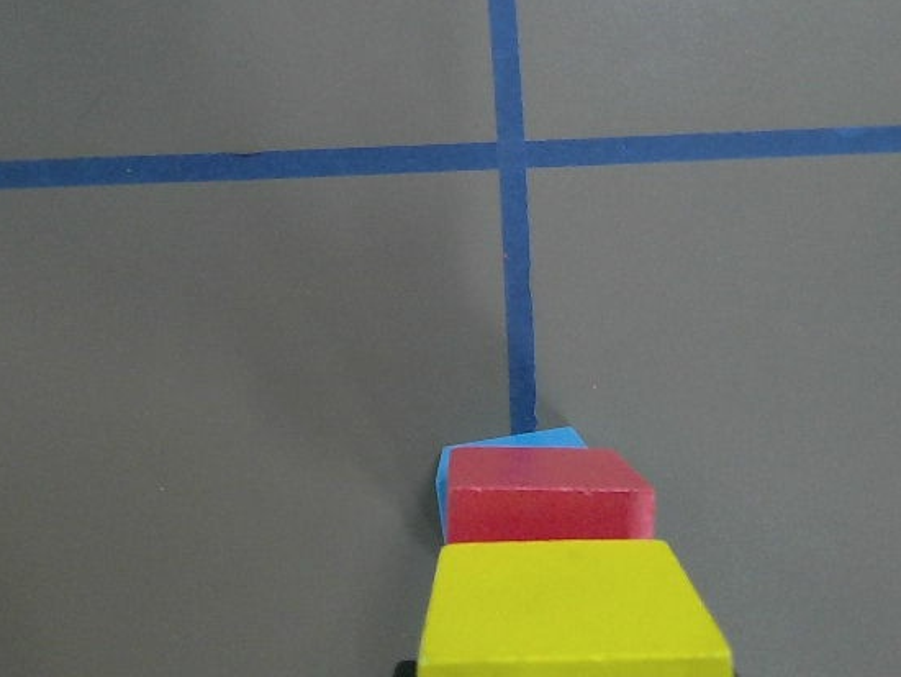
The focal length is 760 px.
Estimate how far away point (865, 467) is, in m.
0.28
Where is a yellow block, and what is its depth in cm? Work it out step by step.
Pixel: (526, 607)
Endpoints: (430, 608), (705, 608)
Size in pixels = 705 − 430 = 275 px
Physical size ≈ 5.0 cm
Distance from the camera = focal length × physical size / size in pixels = 760 × 5.0 / 275 = 13.8 cm
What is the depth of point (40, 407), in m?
0.27
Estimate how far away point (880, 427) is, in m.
0.28
